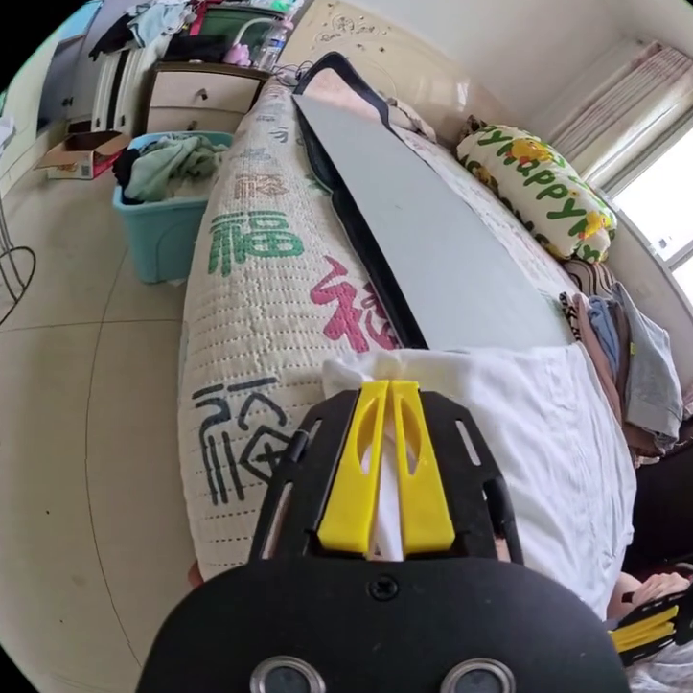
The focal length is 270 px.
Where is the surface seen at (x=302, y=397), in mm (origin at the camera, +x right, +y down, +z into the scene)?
(-29, 32, 169)

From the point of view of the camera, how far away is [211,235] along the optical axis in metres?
0.254

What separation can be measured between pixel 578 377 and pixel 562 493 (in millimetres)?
249

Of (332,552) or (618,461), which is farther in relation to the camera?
(618,461)

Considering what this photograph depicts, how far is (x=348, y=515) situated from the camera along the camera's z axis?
6.3 cm

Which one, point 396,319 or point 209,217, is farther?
point 209,217

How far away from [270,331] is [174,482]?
0.502 m

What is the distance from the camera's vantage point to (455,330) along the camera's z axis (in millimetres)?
264

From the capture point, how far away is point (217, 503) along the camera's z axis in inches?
5.13

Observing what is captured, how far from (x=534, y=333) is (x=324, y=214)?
1.187 ft

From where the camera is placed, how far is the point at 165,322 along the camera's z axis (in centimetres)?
65.3

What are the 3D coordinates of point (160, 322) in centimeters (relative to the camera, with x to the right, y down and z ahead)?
(-50.7, -7.5, 64.7)

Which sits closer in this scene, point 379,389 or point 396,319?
point 379,389

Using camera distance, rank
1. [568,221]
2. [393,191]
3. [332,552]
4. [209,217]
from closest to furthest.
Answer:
[332,552] < [209,217] < [393,191] < [568,221]

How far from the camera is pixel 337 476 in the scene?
0.074 metres

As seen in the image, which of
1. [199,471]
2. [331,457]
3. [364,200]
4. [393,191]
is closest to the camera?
[331,457]

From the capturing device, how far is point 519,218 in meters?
1.218

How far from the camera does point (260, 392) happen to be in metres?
0.165

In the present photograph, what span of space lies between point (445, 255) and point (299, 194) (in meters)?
0.219

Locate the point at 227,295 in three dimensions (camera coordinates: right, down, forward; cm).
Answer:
(-9.4, -4.1, 20.4)

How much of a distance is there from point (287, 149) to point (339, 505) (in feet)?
1.806

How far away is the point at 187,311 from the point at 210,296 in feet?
0.116

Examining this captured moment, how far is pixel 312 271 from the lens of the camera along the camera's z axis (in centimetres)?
24.0
